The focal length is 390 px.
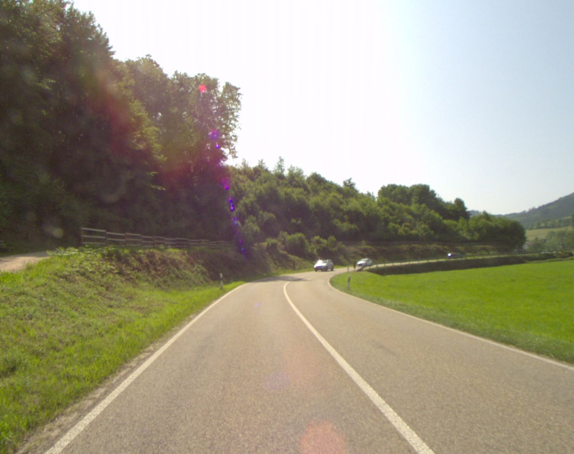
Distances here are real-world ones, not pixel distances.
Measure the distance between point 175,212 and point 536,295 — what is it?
127 feet

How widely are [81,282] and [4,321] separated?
19.4ft

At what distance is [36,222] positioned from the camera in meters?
20.0

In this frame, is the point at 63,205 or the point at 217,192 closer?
the point at 63,205

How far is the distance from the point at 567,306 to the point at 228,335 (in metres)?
18.4

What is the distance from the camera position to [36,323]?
22.9ft

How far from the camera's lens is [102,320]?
8.91 meters

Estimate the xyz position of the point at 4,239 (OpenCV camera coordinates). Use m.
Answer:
(-13.42, 0.57, 17.15)

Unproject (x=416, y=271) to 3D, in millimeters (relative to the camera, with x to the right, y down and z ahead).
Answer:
(23550, 8721, 75471)

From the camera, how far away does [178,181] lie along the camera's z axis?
180 feet

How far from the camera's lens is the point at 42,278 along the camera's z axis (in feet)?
34.5

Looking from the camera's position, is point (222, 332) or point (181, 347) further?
point (222, 332)

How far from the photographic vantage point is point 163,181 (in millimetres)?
50265

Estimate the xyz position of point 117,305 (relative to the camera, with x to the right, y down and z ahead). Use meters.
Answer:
(-5.29, 2.41, 11.34)

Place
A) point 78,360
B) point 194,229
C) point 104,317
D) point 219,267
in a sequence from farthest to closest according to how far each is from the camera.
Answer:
point 194,229 > point 219,267 > point 104,317 > point 78,360

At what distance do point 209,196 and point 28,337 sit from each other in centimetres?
5261

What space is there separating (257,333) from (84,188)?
2608 centimetres

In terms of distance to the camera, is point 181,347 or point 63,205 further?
point 63,205

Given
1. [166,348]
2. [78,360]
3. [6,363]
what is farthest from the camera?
[166,348]

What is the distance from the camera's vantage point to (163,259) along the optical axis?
24.7 meters

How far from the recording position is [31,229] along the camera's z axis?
18.9 meters

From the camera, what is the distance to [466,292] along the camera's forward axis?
31.6 m

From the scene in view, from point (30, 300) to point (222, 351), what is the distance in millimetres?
4821
